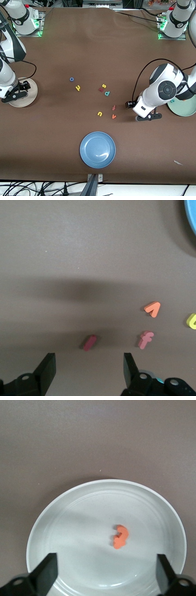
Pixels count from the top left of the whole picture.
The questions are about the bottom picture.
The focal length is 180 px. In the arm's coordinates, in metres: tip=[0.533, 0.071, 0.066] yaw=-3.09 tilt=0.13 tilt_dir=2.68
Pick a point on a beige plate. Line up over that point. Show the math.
Beige plate: pixel (65, 517)
Where the gripper would land: (105, 531)
Error right in the image ≈ -0.050 m
Error up in the image ≈ 0.024 m
Image right, in the arm's axes = (cos(yaw), sin(yaw)) = (cos(-3.09), sin(-3.09)) = (-0.999, -0.052)
Image up, in the arm's axes = (-sin(yaw), cos(yaw)) = (0.052, -0.999)
Move = error right × image right + error up × image up = -0.050 × (-0.999, -0.052) + 0.024 × (0.052, -0.999) = (0.051, -0.021) m
New position = tip + move = (0.533, 0.071) + (0.051, -0.021) = (0.584, 0.050) m
Length of the move = √(0.051² + (-0.021)²) = 0.055 m
Lined up already (within 0.02 m)? 0.055 ≥ 0.02, so no
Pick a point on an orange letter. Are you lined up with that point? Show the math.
Orange letter: pixel (121, 537)
Where the gripper would land: (105, 531)
Error right in the image ≈ 0.020 m
Error up in the image ≈ -0.007 m
Image right, in the arm's axes = (cos(yaw), sin(yaw)) = (cos(-3.09), sin(-3.09)) = (-0.999, -0.052)
Image up, in the arm's axes = (-sin(yaw), cos(yaw)) = (0.052, -0.999)
Move = error right × image right + error up × image up = 0.020 × (-0.999, -0.052) + (-0.007) × (0.052, -0.999) = (-0.020, 0.006) m
New position = tip + move = (0.533, 0.071) + (-0.020, 0.006) = (0.513, 0.077) m
Length of the move = √((-0.020)² + 0.006²) = 0.021 m
Lined up (within 0.02 m)? 0.021 ≥ 0.02, so no
